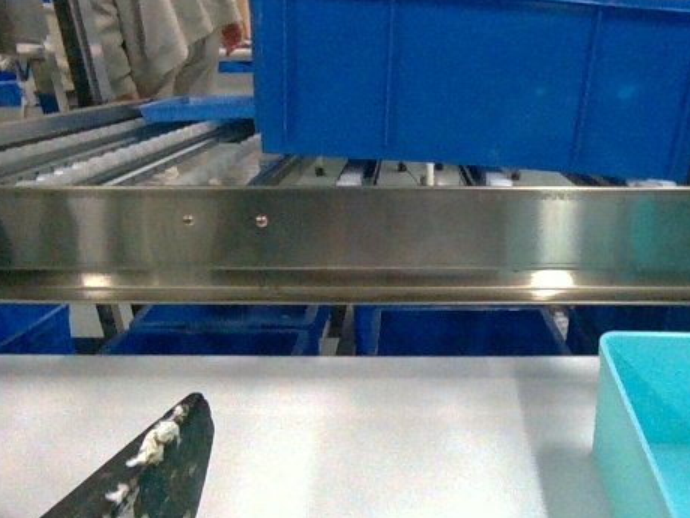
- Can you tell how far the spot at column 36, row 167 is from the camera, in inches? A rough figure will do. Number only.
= 33
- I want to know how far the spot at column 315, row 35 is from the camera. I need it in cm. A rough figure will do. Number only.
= 58
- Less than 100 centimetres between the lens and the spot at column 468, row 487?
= yes
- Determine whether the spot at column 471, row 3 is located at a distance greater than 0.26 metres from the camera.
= yes
